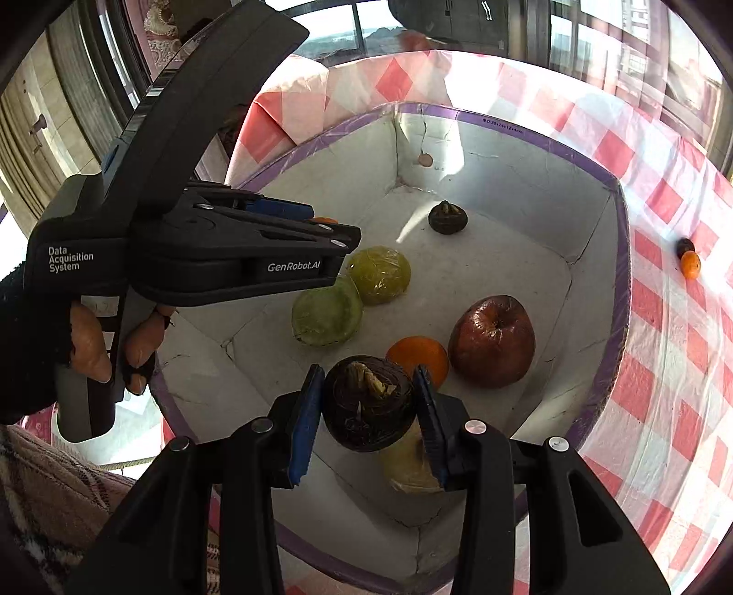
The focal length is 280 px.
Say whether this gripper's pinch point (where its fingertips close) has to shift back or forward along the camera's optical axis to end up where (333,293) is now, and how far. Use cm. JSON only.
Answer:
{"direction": "forward", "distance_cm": 8.6}

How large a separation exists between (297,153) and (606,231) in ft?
0.845

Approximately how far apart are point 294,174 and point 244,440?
0.214 metres

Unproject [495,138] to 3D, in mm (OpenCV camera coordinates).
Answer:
(120, -156, 213)

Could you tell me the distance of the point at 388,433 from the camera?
0.098m

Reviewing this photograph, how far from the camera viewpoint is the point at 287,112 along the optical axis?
7.34 inches

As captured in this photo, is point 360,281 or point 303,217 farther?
point 360,281

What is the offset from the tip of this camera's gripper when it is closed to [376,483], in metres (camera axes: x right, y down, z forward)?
(0.005, 0.088, 0.039)

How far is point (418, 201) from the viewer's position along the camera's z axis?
0.310 metres

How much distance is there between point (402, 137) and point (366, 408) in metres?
0.285

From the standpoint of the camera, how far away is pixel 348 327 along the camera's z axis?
0.206m

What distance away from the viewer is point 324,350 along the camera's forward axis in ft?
0.758

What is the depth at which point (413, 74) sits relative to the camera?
27.3cm

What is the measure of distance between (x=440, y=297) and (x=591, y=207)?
166 mm

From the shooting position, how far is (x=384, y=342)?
8.97 inches

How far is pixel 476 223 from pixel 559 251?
9.6 centimetres

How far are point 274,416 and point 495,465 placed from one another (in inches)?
2.64

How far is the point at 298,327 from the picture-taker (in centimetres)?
21.1

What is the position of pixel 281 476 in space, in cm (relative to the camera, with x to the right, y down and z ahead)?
(-2.3, 4.5, 6.2)

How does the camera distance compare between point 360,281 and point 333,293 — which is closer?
point 333,293

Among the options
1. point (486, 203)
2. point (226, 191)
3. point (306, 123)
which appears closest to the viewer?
point (226, 191)

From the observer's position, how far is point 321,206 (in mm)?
261

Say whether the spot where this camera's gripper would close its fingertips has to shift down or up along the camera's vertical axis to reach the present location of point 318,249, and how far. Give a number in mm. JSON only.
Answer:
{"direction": "up", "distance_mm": 56}

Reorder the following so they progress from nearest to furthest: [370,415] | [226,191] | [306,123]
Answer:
1. [370,415]
2. [226,191]
3. [306,123]

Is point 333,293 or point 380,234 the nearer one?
point 333,293

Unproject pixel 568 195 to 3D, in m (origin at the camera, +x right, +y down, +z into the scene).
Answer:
(0.180, -0.098, 0.193)

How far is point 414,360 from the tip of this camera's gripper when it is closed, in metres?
0.057
